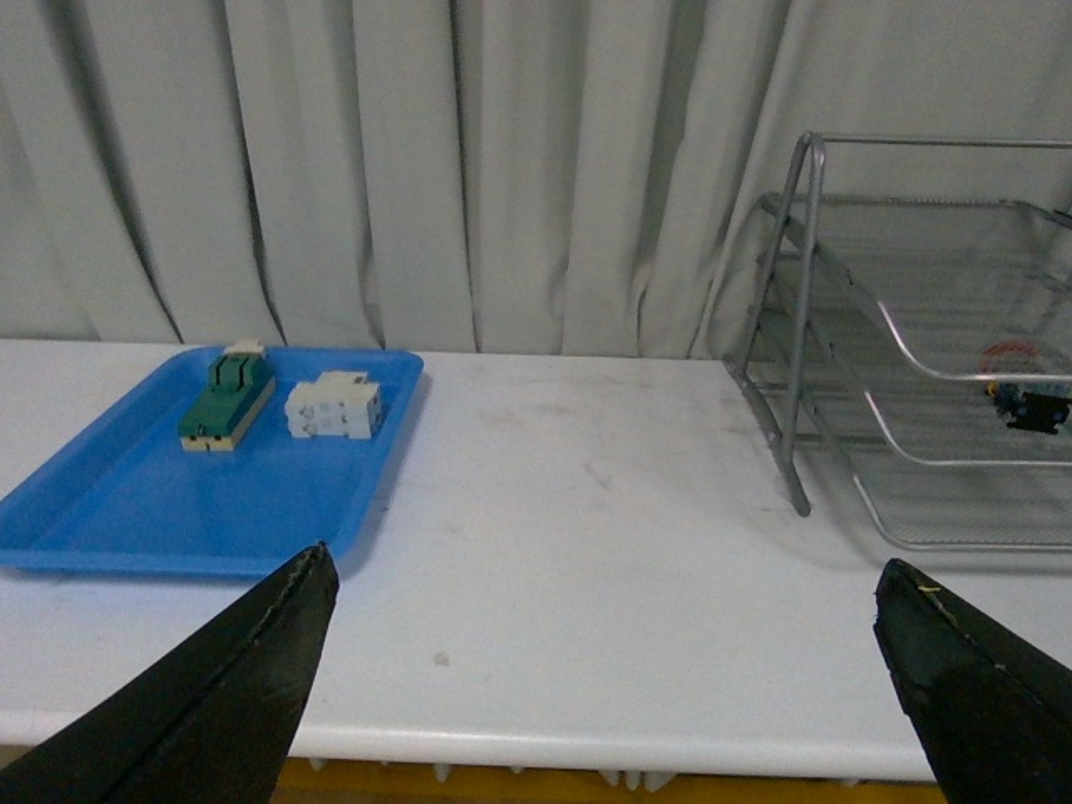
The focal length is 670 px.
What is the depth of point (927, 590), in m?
0.088
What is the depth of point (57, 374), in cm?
70.5
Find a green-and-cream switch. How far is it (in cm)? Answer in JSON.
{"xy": [225, 397], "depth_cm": 61.2}
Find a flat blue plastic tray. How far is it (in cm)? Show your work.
Pixel: (151, 521)
Opposite edges: (44, 464), (387, 464)
Size in pixels = 387 - 44 = 343 px
Actual size ≈ 27.3 cm
Distance from the camera = focal length * actual size / size in pixels = 670 * 27.3 / 343 = 53.3 cm
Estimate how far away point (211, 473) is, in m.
0.562
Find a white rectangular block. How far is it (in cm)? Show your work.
Pixel: (334, 406)
Opposite edges: (285, 405), (382, 405)
Size in pixels = 382 - 285 = 97 px
Actual size ≈ 8.5 cm
Distance from the camera = focal length * actual size / size in pixels = 670 * 8.5 / 97 = 58.7 cm
